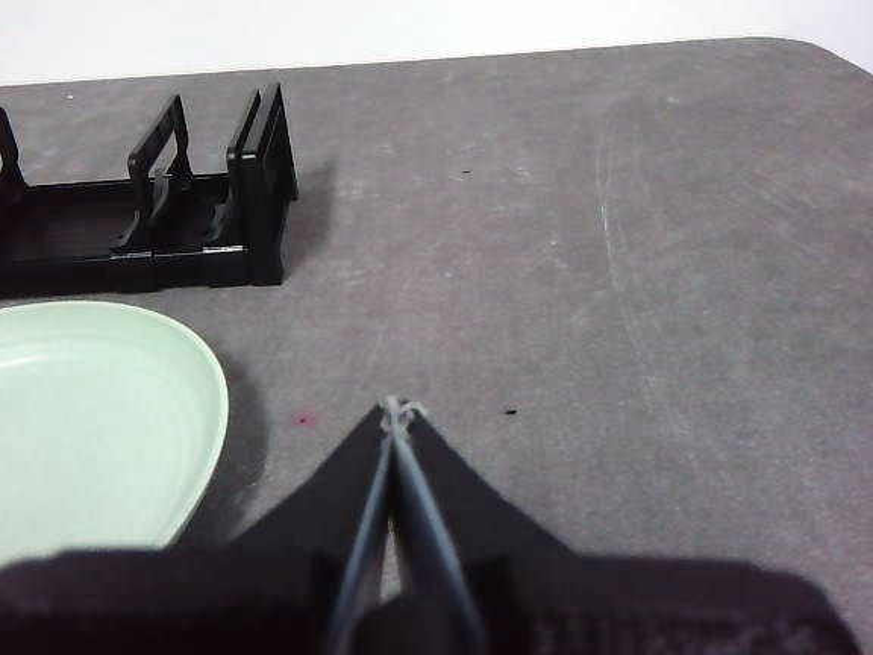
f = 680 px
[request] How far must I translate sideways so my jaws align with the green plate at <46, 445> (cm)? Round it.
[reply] Left: 15 cm
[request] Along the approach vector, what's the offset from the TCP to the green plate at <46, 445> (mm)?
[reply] Approximately 131 mm
